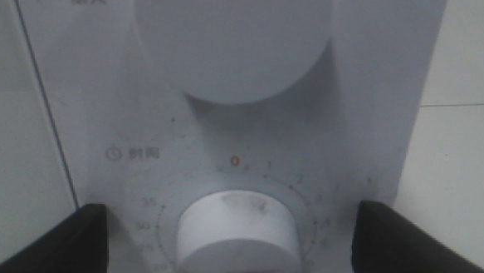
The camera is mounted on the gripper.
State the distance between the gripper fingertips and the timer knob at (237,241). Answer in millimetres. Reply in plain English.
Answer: Around 8 millimetres, I'd say.
